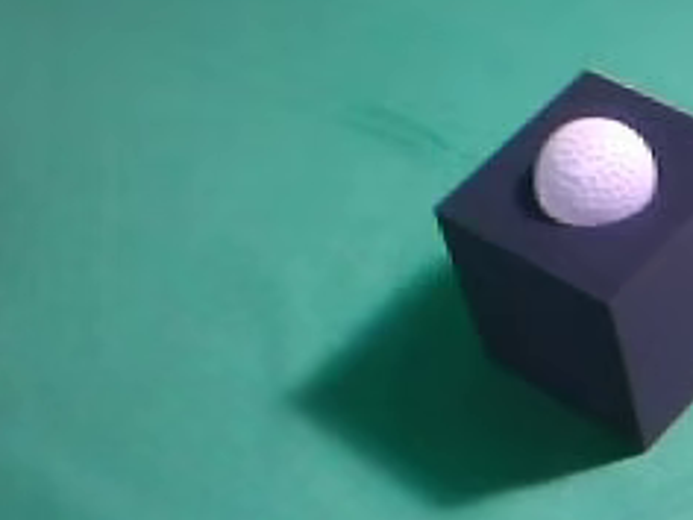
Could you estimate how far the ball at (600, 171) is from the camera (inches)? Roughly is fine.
Approximately 18 in.

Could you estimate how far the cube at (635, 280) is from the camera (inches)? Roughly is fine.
Approximately 18 in.

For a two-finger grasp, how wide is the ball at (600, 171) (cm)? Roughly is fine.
It measures about 4 cm.

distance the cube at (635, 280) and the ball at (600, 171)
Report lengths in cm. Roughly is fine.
Looks like 4 cm.

